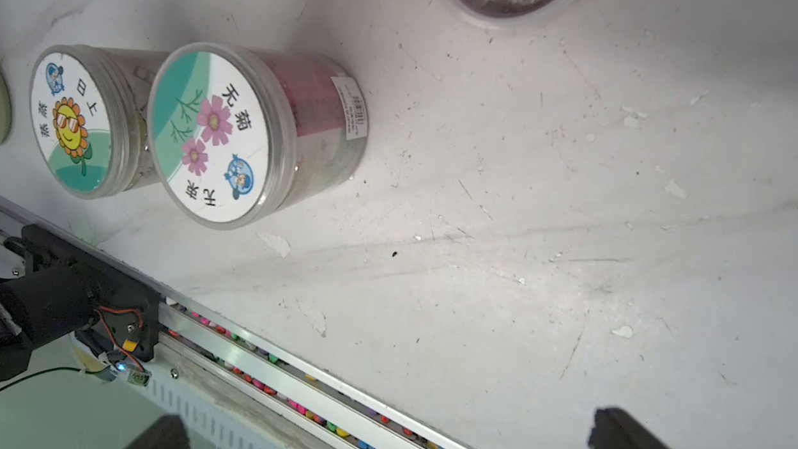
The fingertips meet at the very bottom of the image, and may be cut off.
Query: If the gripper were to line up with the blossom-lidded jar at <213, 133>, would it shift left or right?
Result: left
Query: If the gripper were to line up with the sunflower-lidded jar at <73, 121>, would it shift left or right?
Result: left
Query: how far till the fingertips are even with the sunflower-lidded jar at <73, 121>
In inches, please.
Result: roughly 6.9 in
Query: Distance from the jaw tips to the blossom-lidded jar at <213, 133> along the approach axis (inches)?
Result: roughly 5.0 in
